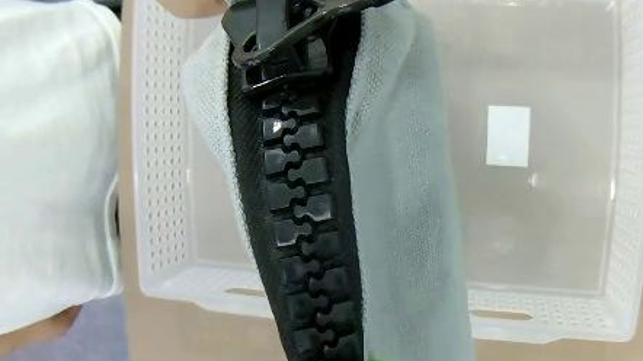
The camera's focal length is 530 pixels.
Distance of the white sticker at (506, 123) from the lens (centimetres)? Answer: 42 centimetres from the camera.
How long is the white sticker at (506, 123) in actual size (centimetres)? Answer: It comes to about 5 centimetres.
